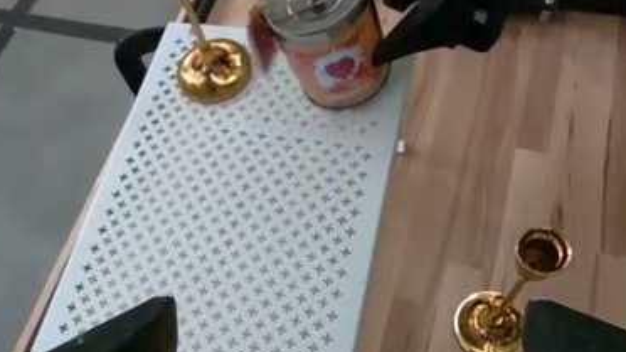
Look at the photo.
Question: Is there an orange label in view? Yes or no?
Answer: yes

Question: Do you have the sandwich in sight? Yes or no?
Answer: no

